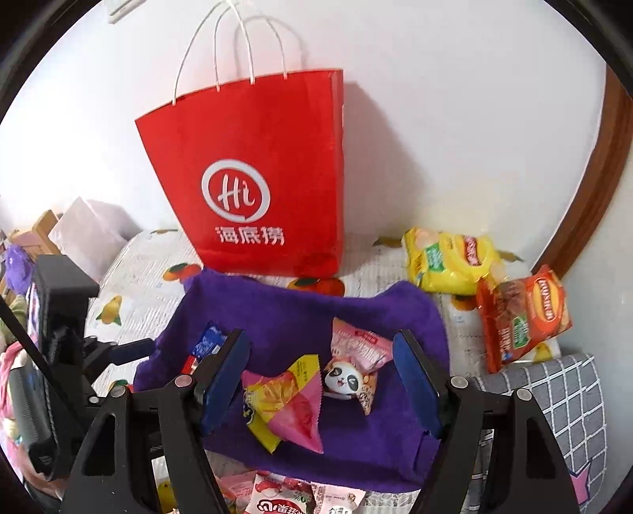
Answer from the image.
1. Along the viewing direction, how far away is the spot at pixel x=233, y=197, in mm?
253 mm
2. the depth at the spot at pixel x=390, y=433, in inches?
8.1 in
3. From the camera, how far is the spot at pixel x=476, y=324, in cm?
29.2 cm
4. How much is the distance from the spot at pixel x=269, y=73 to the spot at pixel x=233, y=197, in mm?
173 mm
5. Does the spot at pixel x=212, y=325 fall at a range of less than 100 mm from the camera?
no
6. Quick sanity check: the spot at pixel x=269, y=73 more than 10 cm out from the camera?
yes
